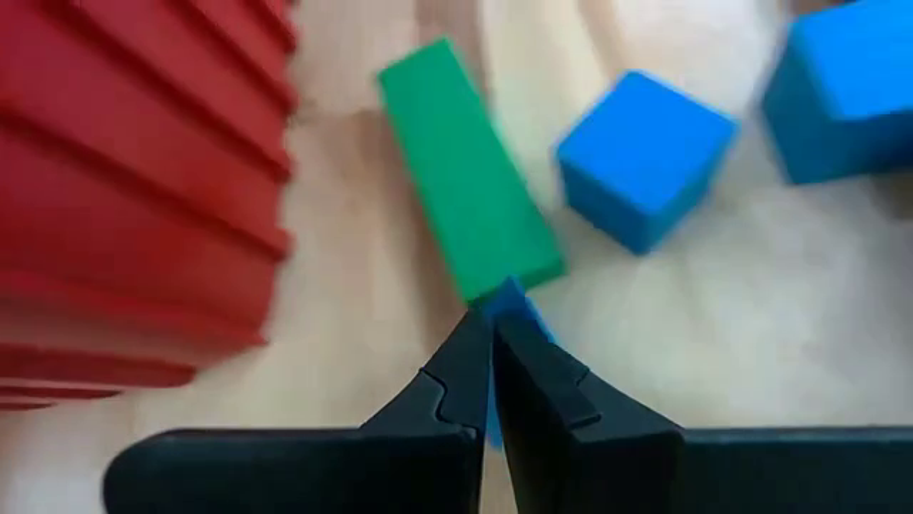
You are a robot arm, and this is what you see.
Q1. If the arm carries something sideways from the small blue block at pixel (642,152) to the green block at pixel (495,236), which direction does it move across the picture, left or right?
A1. left

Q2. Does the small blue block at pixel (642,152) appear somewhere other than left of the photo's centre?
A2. yes

